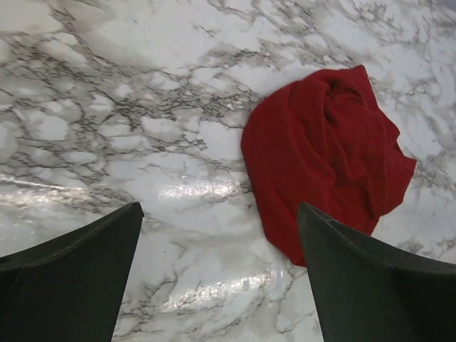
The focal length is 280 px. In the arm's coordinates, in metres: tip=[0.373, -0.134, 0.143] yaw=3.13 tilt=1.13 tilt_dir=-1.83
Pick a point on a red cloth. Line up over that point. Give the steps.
Red cloth: at (320, 147)
Spot straight below the gripper: (158, 217)
Offset right in the image ≈ 0.145 m
Offset up in the image ≈ 0.071 m
Image right, in the arm's axes = (cos(yaw), sin(yaw)) = (cos(3.13), sin(3.13)) = (-1.000, 0.012)
Image up, in the arm's axes = (-sin(yaw), cos(yaw)) = (-0.012, -1.000)
Move = offset right × image right + offset up × image up = 0.145 × (-1.000, 0.012) + 0.071 × (-0.012, -1.000) = (-0.146, -0.069) m
New position = tip + move = (0.373, -0.134) + (-0.146, -0.069) = (0.227, -0.203) m
Length of the move = √((-0.146)² + (-0.069)²) = 0.161 m
Lined up to begin with (within 0.02 m)? 0.161 ≥ 0.02, so no
